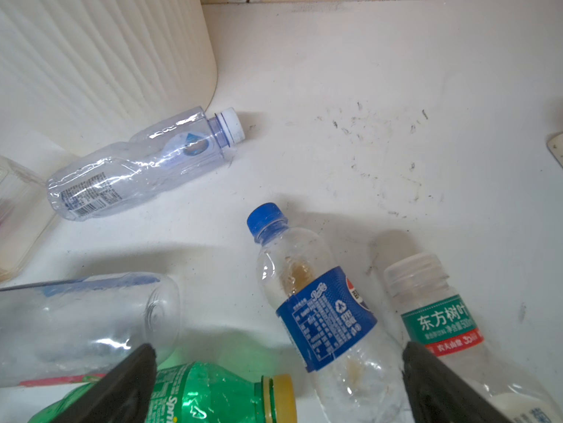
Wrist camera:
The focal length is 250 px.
**Seen from the wrist camera, is moving the green bottle at x=208, y=406 toward the blue-labelled bottle at x=351, y=355 a move to the right or to the left?**
right

**i'm wondering: would 50mm forward take the fingertips past the blue-labelled bottle at x=351, y=355? True or false?**
true

